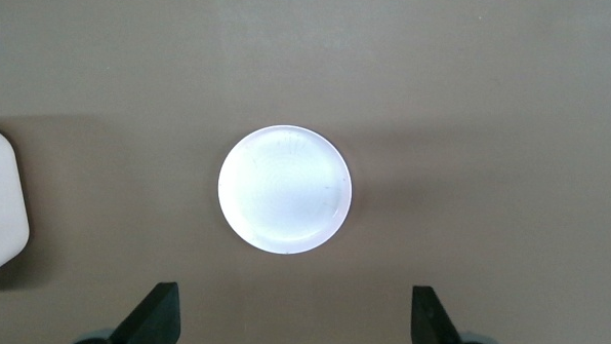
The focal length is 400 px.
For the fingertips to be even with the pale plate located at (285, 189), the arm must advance 40 cm.
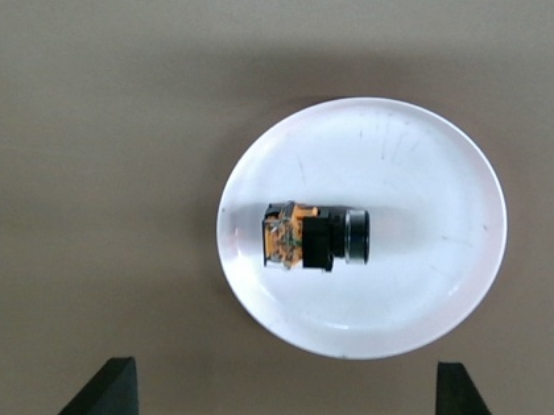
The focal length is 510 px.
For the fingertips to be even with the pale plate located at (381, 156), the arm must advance 17 cm.
